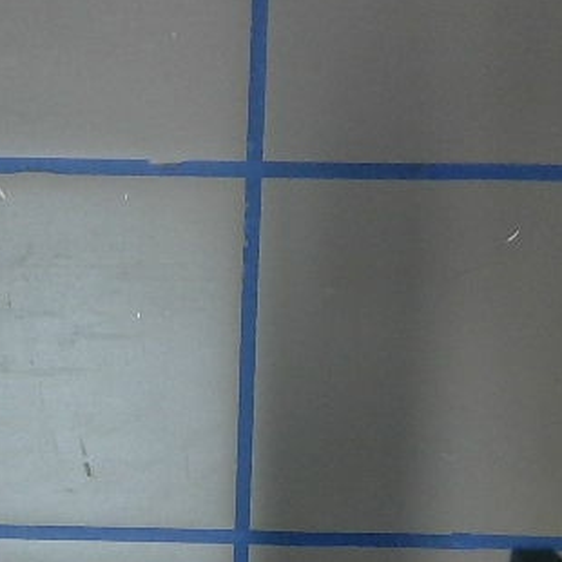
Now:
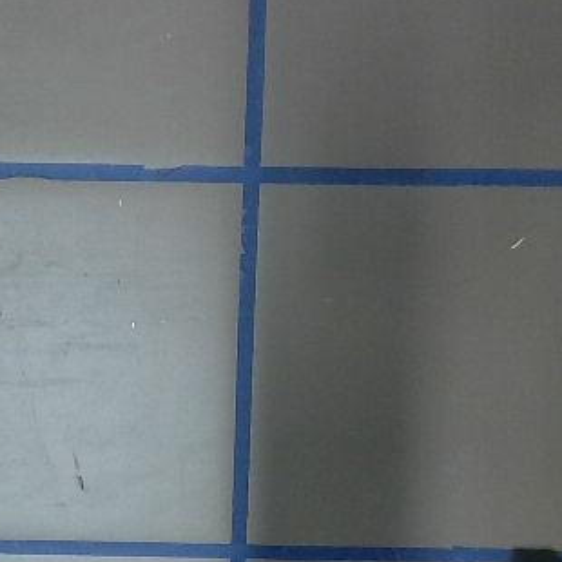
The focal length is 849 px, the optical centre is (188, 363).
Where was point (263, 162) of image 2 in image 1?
[265, 157]
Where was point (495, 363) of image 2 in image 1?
[492, 353]
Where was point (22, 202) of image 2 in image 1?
[31, 195]
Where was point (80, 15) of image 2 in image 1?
[88, 14]
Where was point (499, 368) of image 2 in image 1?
[496, 358]
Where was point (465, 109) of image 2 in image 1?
[462, 105]
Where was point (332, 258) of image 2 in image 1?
[333, 250]
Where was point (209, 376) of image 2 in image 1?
[213, 365]
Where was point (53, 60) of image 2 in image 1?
[62, 58]
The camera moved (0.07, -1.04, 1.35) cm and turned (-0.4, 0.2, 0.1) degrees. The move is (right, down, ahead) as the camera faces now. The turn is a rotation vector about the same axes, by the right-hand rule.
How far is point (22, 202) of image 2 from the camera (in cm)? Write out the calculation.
In image 1: (31, 195)
Lens distortion: small
With the camera's turn undone = (31, 195) rotated by (0.4, -0.2, -0.1) degrees = (27, 189)
Shift in y = 189 − 202 = -13 px
Pixels from centre = 189 − 363 = -174 px
Depth = (focal length × move down − pixels from centre × move ahead) ÷ shift = (849 × (-1.04) − (-174) × 1.35) ÷ (-13) = (-882.96 − (-234.9)) ÷ (-13) = -648.06 ÷ (-13) = 49.9 cm
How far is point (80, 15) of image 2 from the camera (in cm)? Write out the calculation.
In image 1: (88, 14)
Lens distortion: small
With the camera's turn undone = (88, 14) rotated by (0.4, -0.2, -0.1) degrees = (84, 7)
Shift in y = 7 − 15 = -8 px, too small to triangulate
Depth by eye ≈ 48.5 cm
